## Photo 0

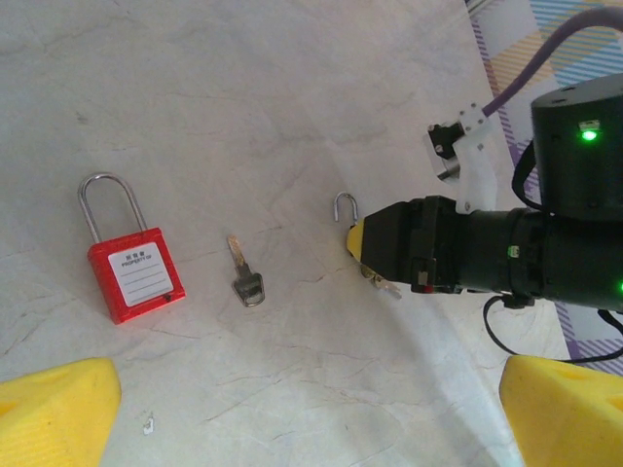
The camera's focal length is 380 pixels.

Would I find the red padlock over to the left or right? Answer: Left
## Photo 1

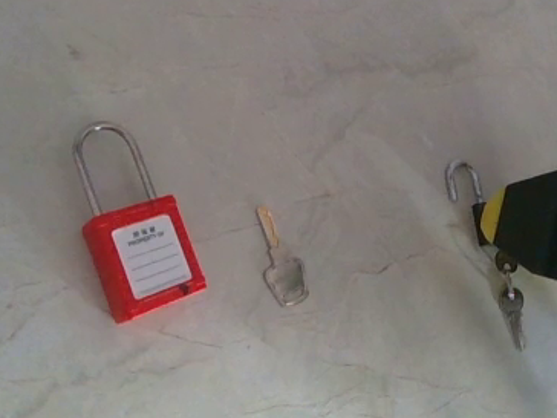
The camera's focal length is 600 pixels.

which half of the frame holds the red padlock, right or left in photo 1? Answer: Left
